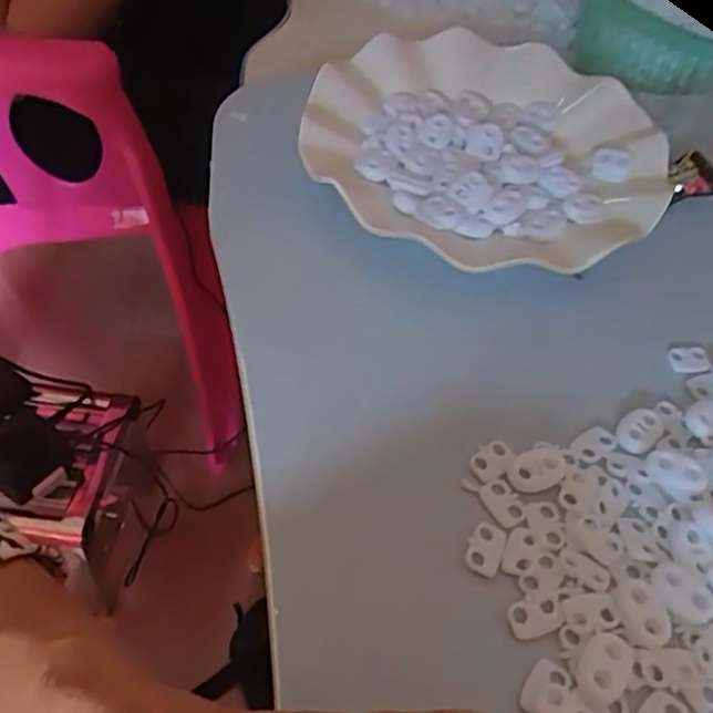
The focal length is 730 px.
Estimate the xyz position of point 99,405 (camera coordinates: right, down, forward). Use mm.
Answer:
(-320, 61, 907)

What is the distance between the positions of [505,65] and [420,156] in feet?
0.310

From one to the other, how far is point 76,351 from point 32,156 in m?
0.738

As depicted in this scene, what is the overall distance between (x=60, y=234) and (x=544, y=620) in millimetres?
757

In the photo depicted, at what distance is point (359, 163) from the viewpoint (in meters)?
0.354

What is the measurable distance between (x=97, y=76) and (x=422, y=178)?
42.2 centimetres

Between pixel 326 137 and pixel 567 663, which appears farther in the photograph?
pixel 326 137

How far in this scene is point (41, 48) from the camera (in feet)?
2.049

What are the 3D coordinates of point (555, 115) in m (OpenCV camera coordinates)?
(0.109, -0.133, 0.402)

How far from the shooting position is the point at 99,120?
67.0 centimetres

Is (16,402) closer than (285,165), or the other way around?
(285,165)

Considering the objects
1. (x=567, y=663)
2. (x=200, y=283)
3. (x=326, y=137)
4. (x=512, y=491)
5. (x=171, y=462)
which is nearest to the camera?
(x=567, y=663)

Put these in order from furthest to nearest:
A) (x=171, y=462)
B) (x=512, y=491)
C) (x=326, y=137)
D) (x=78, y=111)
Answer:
(x=171, y=462) → (x=78, y=111) → (x=326, y=137) → (x=512, y=491)

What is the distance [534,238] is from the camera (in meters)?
0.339

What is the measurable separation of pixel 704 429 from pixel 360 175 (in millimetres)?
189

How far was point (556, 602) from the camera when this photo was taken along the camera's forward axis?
24.5 cm

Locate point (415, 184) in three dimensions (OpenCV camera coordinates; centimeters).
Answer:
(2.8, -8.2, 34.8)

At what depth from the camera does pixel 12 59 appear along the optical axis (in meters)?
0.627

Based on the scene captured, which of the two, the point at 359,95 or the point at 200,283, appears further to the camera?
the point at 200,283

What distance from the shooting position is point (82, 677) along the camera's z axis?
194mm

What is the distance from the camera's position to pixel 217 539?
107.7cm

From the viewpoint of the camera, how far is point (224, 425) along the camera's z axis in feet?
3.381
